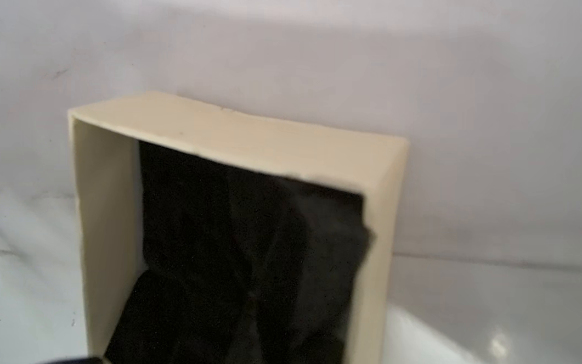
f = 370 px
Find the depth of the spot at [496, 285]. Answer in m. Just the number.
0.094
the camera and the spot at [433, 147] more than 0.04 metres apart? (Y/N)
Y
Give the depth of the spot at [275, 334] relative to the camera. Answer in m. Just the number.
0.079
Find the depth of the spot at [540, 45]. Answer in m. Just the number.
0.074
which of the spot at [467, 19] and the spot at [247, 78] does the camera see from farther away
spot at [247, 78]
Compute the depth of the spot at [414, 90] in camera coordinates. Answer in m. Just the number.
0.087
